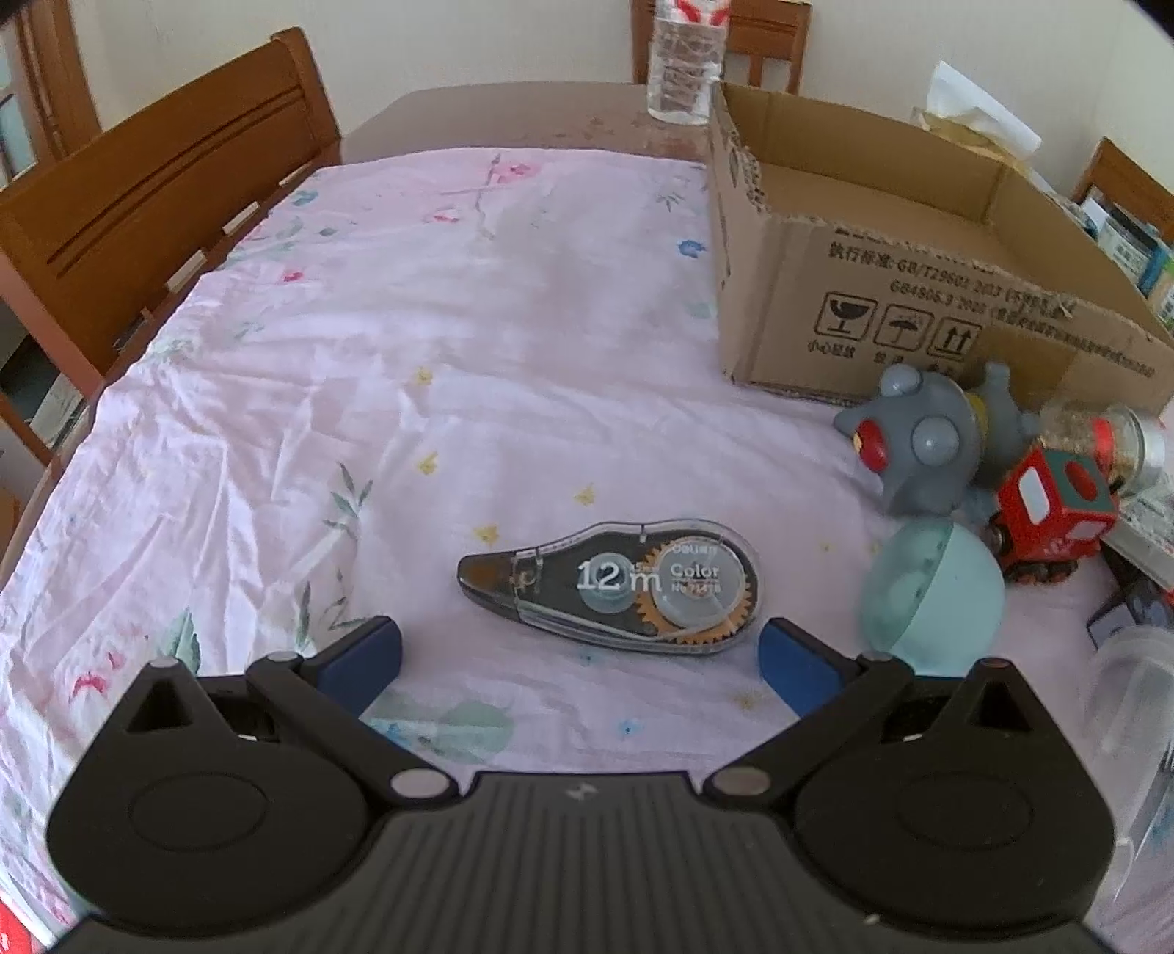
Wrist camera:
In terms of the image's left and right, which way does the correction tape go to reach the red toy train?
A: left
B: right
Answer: B: right
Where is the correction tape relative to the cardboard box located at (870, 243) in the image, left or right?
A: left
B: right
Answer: A: left
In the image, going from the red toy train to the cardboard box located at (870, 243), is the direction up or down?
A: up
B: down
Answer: A: up
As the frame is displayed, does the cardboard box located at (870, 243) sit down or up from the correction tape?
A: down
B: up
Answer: B: up
